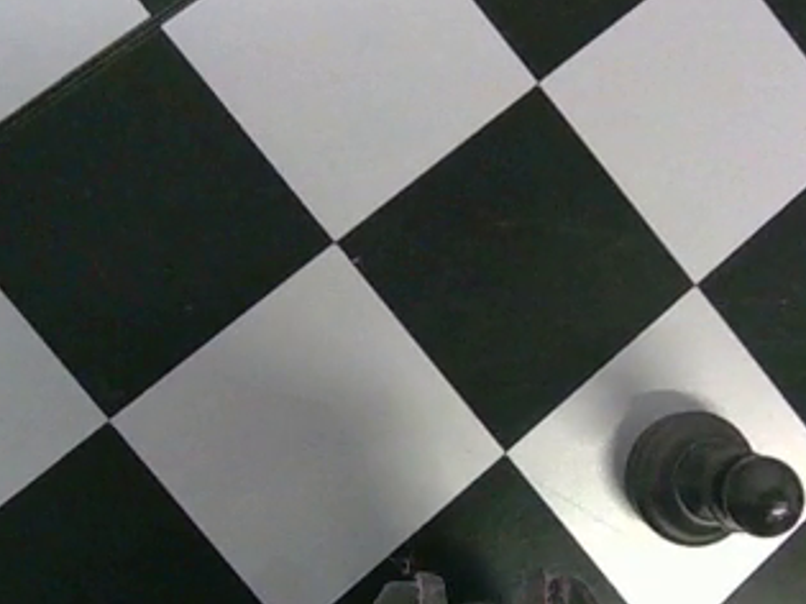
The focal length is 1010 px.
the glossy black plastic pawn seen at (694, 477) camera range (metres): 0.11
Distance (the glossy black plastic pawn seen at (694, 477), the board seen at (252, 101)) (metres): 0.07
distance camera to the board (metres): 0.12
